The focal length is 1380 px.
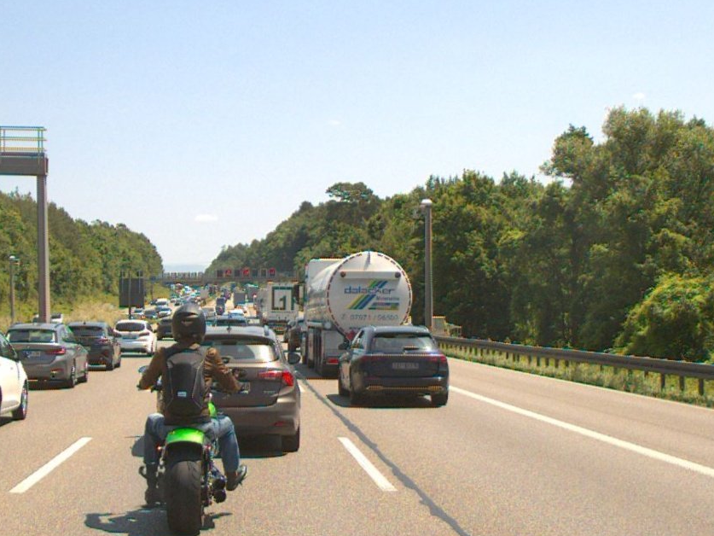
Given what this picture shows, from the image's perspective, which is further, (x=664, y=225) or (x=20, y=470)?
(x=664, y=225)

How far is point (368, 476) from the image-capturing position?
14074 mm

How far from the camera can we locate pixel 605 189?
7742 cm

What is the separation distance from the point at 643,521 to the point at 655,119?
67854 millimetres

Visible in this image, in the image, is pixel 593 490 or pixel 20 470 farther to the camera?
pixel 20 470

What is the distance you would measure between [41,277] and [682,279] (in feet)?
89.9

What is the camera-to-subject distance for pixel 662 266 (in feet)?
222

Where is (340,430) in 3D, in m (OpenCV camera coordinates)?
(-0.24, 2.26, 20.03)

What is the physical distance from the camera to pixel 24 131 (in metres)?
54.5

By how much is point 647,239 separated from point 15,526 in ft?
200

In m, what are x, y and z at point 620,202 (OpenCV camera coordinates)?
(13.05, -3.08, 69.46)

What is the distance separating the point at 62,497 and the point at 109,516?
4.72 feet

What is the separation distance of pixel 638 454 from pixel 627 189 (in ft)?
198

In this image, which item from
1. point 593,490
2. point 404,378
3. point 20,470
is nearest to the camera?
point 593,490

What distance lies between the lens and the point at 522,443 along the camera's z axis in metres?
18.4

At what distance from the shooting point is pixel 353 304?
124ft

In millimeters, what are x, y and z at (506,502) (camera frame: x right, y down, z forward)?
(1324, 1984, 12279)

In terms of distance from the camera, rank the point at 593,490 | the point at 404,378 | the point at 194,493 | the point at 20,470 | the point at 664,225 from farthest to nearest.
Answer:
the point at 664,225
the point at 404,378
the point at 20,470
the point at 593,490
the point at 194,493

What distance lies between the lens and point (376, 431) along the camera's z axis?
20.0 metres

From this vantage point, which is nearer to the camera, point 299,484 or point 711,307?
point 299,484

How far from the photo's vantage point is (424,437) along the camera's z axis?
19131mm

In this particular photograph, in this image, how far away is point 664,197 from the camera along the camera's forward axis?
239 feet

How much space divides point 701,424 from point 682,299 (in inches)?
1475
